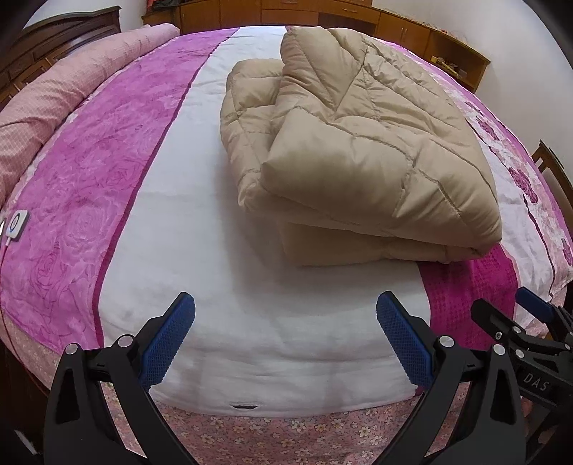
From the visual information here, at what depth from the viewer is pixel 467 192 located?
4.16 inches

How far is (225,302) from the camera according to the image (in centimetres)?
15.8

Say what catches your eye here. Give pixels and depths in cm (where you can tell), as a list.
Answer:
- rolled pink quilt [64, 79]
- white sheet [201, 229]: 19.2 cm
- beige padded coat [362, 143]: 9.9 cm
- purple rose-print band [72, 200]
- small white controller [16, 224]

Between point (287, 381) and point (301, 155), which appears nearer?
point (301, 155)

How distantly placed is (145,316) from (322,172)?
0.542 ft

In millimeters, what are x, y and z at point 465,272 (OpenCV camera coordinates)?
(190, 39, 173)

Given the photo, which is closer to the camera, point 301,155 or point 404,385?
point 301,155

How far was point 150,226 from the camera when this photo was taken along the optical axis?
0.189 m

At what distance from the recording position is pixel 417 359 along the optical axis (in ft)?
0.199

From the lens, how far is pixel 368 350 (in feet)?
0.463

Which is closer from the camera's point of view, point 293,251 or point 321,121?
point 321,121

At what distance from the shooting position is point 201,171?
0.231 m

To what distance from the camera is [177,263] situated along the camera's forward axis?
173mm

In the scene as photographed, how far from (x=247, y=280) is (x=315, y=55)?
20.0cm

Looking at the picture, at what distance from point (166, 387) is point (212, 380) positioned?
0.038m

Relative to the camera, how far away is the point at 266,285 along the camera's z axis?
0.551 feet

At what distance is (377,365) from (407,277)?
0.080 m

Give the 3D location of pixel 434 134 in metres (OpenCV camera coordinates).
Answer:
(0.119, -0.079, 0.133)
